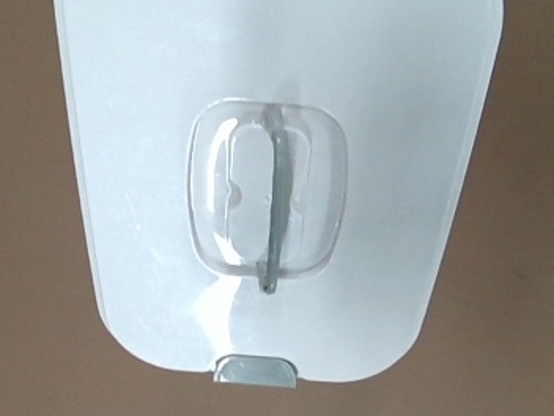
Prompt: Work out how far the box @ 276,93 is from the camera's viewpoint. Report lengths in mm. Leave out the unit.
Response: 349

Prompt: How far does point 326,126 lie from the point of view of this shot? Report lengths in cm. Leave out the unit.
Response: 35.8

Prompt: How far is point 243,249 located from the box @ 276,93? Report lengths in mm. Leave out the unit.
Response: 112

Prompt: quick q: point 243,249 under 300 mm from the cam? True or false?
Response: false

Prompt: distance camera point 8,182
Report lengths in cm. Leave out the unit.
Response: 56.7

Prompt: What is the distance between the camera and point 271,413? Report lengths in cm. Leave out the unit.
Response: 71.8

